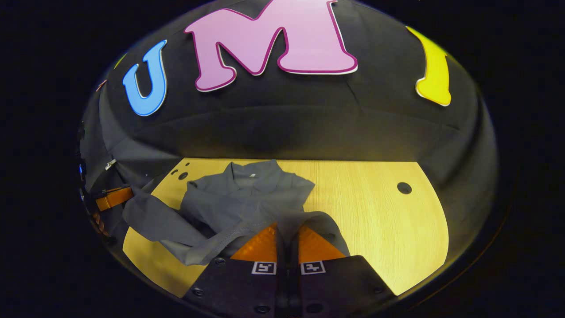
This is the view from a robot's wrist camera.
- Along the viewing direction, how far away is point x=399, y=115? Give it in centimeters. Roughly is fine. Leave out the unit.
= 26
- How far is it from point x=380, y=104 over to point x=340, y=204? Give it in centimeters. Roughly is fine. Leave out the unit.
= 30
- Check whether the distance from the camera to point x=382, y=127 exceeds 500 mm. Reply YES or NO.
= NO.
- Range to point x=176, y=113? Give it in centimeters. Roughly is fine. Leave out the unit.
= 34
